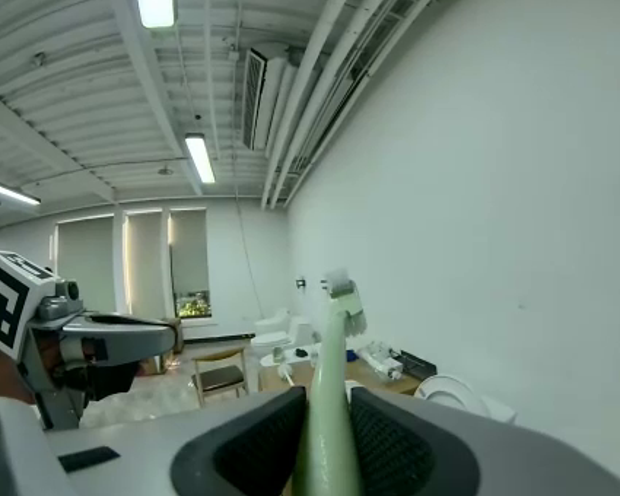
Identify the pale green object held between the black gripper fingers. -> It is a brush with a long pale green handle.
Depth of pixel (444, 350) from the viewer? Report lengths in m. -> 0.85
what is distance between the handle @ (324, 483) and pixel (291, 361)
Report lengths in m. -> 1.82
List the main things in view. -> green brush, gripper fingers, chair, table, windows, ceiling lights, pipes, white fixtures
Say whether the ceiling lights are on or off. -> on
